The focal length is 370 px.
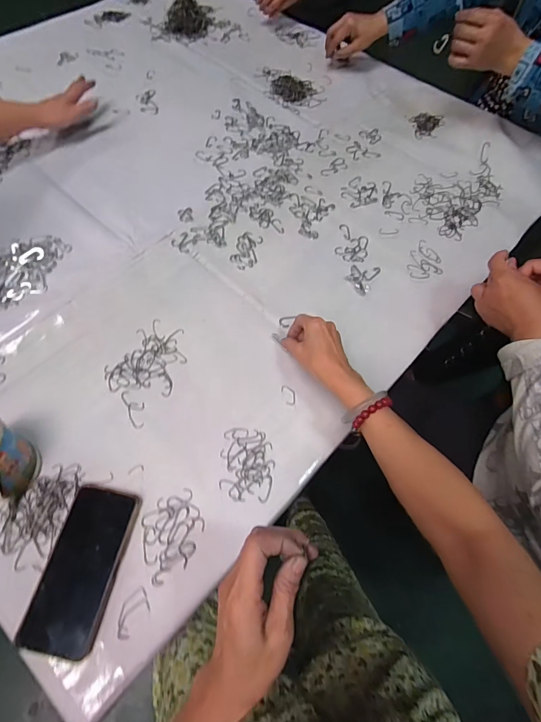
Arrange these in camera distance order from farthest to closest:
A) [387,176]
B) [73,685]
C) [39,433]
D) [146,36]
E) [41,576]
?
[146,36] → [387,176] → [39,433] → [41,576] → [73,685]

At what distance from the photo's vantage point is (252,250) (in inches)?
25.75

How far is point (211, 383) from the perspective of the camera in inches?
21.39

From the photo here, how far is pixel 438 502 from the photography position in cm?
35.9

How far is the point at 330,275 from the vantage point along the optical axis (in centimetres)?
63.5

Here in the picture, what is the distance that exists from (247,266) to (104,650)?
1.788 feet

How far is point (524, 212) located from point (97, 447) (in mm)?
837

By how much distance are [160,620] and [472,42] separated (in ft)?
3.236

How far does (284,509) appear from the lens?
0.471 metres

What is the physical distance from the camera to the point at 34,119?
70.9 centimetres

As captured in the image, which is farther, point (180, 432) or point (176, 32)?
point (176, 32)

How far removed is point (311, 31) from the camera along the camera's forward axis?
97.9 cm

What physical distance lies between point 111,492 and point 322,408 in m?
0.295

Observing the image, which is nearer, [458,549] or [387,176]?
[458,549]

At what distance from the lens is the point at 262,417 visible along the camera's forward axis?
52.4 cm

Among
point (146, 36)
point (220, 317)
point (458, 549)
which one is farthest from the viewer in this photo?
point (146, 36)

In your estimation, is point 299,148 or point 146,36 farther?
point 146,36

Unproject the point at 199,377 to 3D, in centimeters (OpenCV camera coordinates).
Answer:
(-10.4, 2.4, 54.5)

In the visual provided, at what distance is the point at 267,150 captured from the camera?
2.526 feet

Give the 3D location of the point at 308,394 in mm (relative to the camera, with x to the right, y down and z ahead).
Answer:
(54, 48, 535)

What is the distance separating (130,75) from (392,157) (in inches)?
25.22

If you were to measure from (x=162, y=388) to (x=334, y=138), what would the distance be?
2.110ft

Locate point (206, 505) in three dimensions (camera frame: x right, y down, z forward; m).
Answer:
(-0.080, 0.181, 0.469)
